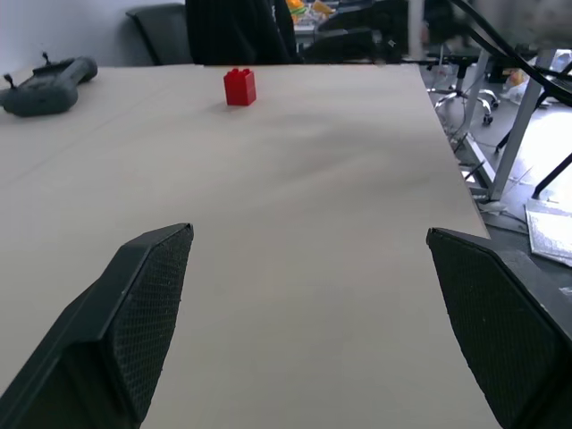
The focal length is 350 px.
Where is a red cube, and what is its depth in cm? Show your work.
Location: (239, 80)
Endpoints: (237, 69), (242, 105)
Span in the image = sqrt((242 - 237)**2 + (105 - 69)**2) = 36 px
Actual span ~ 4.7 cm
Depth = focal length * actual span / span in the image = 350 * 4.7 / 36 = 45.7 cm
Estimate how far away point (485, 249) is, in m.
0.08
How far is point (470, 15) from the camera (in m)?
0.29
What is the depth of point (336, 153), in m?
0.34
